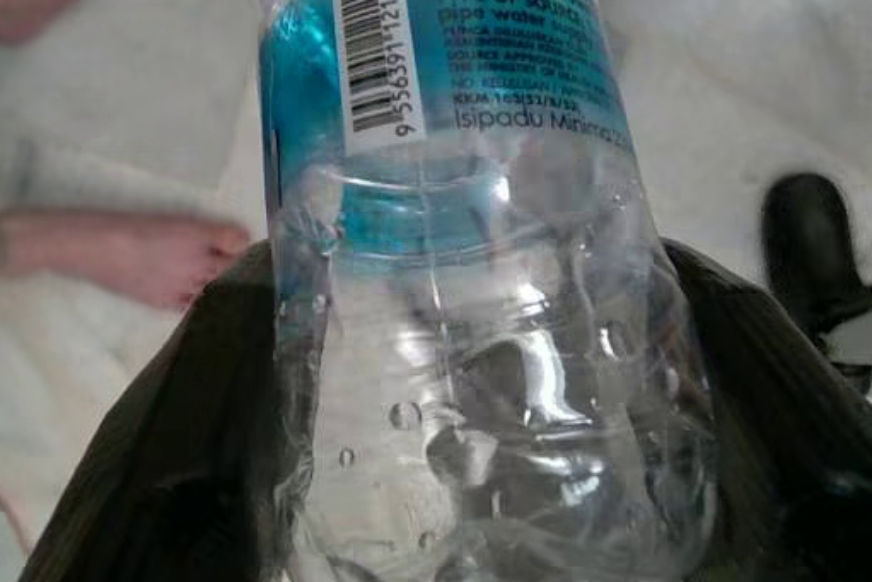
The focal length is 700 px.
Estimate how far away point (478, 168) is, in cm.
7.6
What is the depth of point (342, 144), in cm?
7.8
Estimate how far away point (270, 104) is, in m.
0.089
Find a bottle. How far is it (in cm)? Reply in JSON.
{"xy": [497, 412], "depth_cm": 7.4}
